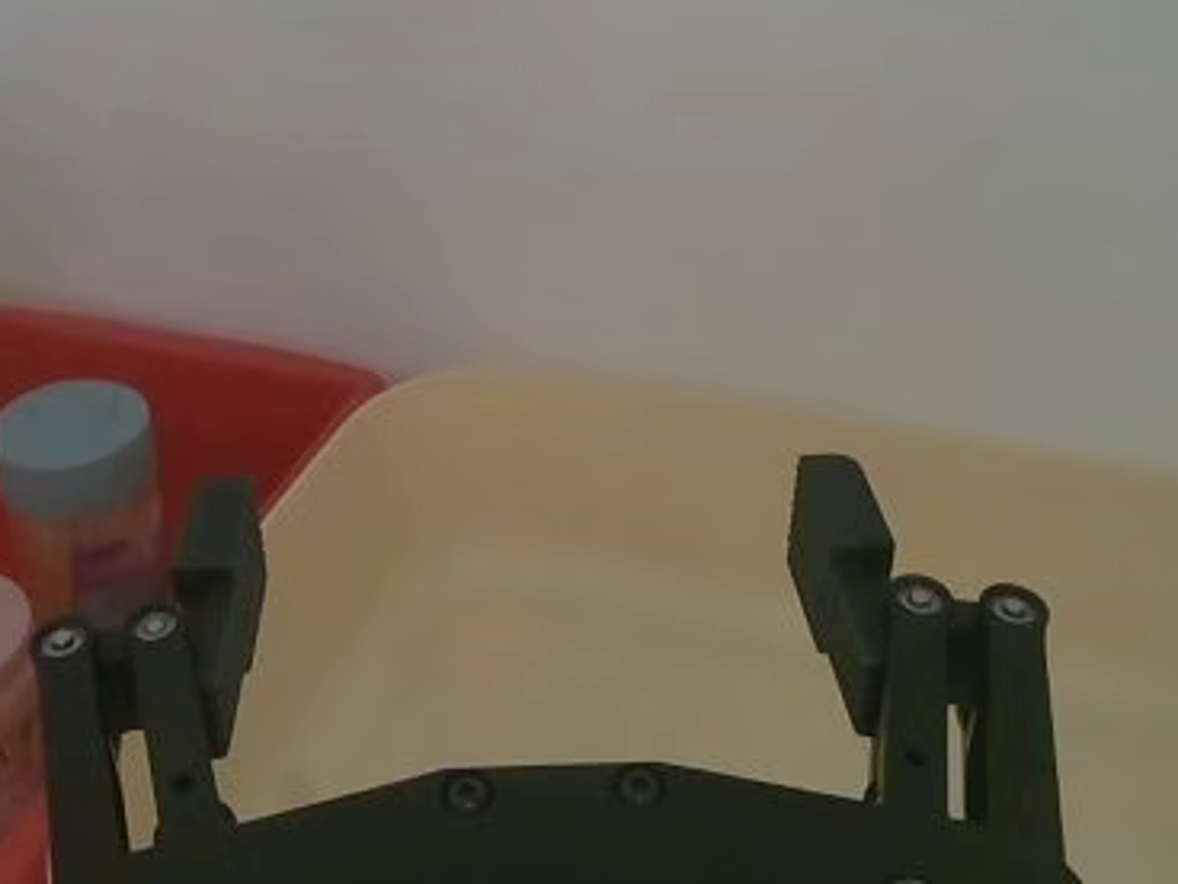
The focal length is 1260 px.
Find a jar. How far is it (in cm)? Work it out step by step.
Position in the image: (75, 453)
Edge pixels: (12, 514), (157, 491)
Apparent size = sqrt((157 - 12)**2 + (514 - 491)**2) = 147 px
True size ~ 4.3 cm
Depth = focal length * true size / apparent size = 1260 * 4.3 / 147 = 36.9 cm
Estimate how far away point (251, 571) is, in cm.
16.3
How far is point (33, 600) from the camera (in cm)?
39.8
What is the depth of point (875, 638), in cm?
14.9
